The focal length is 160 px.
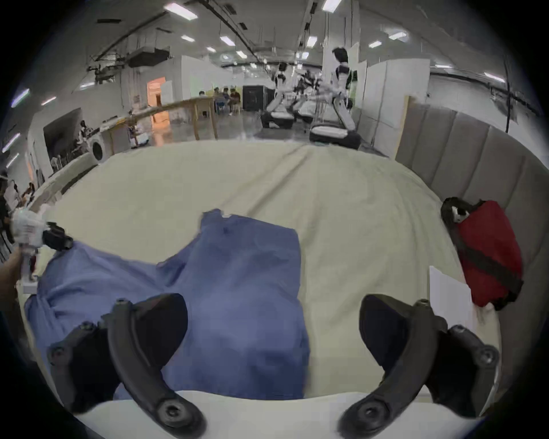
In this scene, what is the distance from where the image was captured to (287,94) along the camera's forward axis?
2.72 metres

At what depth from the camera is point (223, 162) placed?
1.643ft

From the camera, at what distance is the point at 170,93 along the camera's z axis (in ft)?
4.08

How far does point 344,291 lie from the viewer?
0.612 ft

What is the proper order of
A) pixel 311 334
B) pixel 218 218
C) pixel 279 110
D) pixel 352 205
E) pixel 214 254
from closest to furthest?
pixel 311 334, pixel 214 254, pixel 218 218, pixel 352 205, pixel 279 110

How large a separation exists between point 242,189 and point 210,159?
0.906 ft

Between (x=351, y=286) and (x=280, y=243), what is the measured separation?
0.12 meters

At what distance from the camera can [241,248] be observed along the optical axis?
0.745 feet

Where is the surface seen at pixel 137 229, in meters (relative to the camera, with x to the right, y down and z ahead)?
(-0.278, 0.019, 0.253)

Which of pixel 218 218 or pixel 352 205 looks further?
pixel 352 205

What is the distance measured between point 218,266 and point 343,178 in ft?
1.32

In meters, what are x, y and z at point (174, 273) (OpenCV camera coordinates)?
(-0.139, 0.074, 0.191)

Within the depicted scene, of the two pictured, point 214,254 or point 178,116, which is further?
point 178,116

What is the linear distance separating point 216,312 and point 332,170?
1.563ft

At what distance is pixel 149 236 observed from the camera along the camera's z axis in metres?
0.24

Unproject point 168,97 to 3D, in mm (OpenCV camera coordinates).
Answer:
(-1238, -1420, 1259)

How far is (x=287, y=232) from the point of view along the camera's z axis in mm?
258

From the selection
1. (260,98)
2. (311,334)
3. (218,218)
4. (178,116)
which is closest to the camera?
(311,334)

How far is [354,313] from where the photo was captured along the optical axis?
0.532 feet

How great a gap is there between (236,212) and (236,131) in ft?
11.60

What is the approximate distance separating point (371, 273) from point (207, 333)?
0.755 feet

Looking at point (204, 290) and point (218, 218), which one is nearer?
point (204, 290)

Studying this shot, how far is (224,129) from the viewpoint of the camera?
3.48 metres
